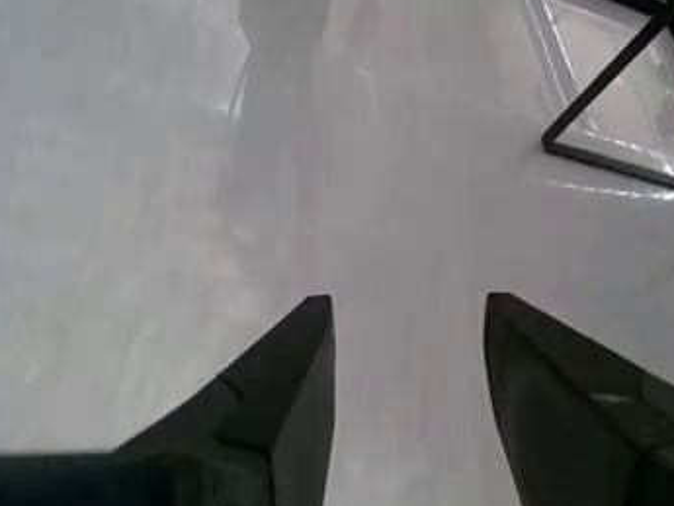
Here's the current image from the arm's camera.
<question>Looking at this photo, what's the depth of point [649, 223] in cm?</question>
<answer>I'd say 40.9cm.</answer>
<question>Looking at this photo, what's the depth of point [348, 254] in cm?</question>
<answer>I'd say 30.5cm.</answer>
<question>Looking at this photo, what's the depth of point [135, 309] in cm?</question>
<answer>I'd say 25.2cm.</answer>
